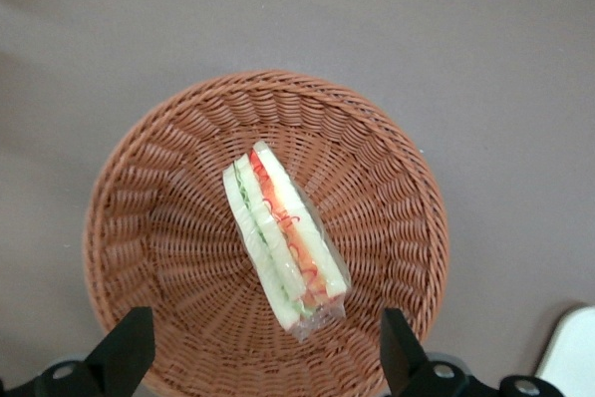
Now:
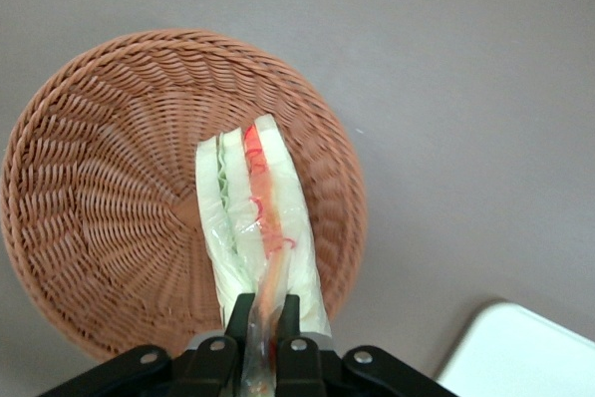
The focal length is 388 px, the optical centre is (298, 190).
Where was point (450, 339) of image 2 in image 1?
[536, 351]
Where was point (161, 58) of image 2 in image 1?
[233, 100]
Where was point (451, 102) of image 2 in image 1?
[506, 113]
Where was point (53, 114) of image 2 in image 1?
[131, 165]
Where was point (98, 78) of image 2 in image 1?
[173, 126]
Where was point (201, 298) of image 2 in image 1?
[282, 335]
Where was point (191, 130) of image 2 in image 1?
hidden
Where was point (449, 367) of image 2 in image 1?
hidden
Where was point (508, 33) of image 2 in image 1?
[552, 42]
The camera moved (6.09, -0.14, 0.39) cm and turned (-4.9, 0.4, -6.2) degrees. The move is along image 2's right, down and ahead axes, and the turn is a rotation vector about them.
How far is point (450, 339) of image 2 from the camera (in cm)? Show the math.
Match in image 1: (536, 351)
Lens distortion: small
Without the rotation = (536, 351) rotated by (4.9, -0.4, 6.2) degrees = (508, 336)
Shift in x = 508 - 450 = 58 px
Pixels from centre = 508 - 298 = 210 px
Depth = (focal length * move right - pixels from centre * move ahead) / shift = (388 * 6.09 - 210 * 0.39) / 58 = (2362.92 - 81.9) / 58 = 2281.02 / 58 = 39.3 cm
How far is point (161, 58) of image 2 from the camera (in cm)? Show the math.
Match in image 1: (233, 100)
Lens distortion: small
Without the rotation = (233, 100) rotated by (4.9, -0.4, 6.2) degrees = (241, 57)
Shift in x = 241 - 161 = 80 px
Pixels from centre = 241 - 298 = -57 px
Depth = (focal length * move right - pixels from centre * move ahead) / shift = (388 * 6.09 - (-57) * 0.39) / 80 = (2362.92 - (-22.23)) / 80 = 2385.15 / 80 = 29.8 cm
